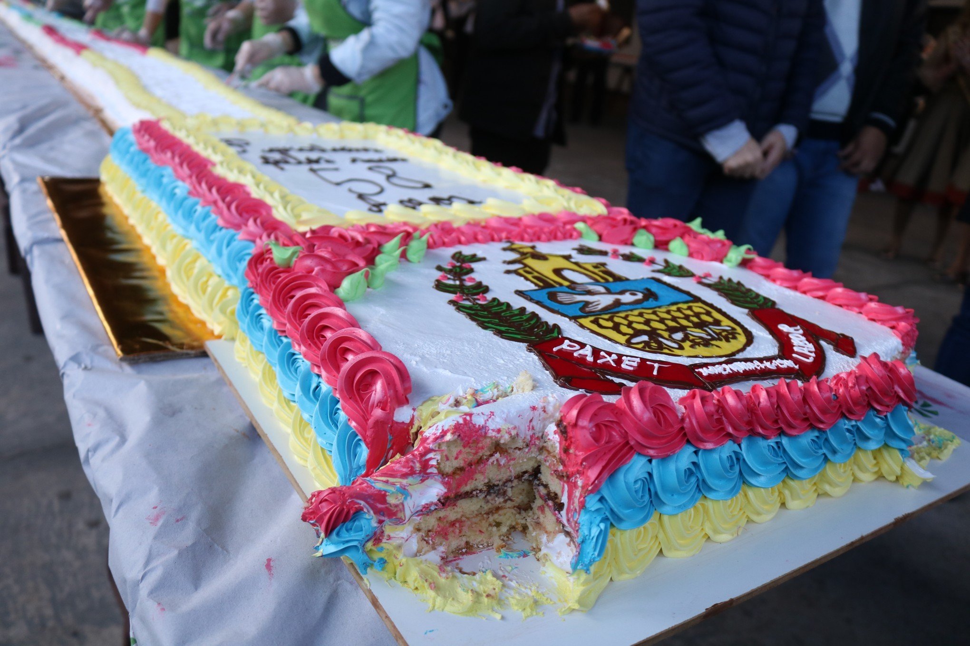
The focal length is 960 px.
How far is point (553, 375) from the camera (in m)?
0.86
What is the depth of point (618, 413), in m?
0.80
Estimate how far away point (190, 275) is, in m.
1.27
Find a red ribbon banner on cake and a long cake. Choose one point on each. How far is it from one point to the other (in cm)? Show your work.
Red ribbon banner on cake: pixel (697, 374), depth ≈ 90.0 cm
Long cake: pixel (515, 356), depth ≈ 88.8 cm
Gap across the image ≈ 17.3 cm
Depth gap = 90.0 - 88.8 = 1.2 cm
Total distance = sqrt(gap across the image^2 + depth gap^2) = sqrt(17.3^2 + 1.2^2) = 17.3 cm
